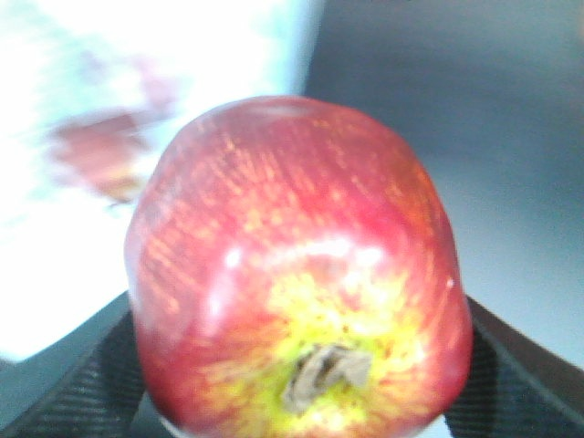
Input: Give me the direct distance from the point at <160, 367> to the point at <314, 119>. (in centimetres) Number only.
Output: 5.6
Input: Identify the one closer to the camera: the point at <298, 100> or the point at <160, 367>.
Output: point at <160, 367>
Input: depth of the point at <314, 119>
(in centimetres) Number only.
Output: 9.5
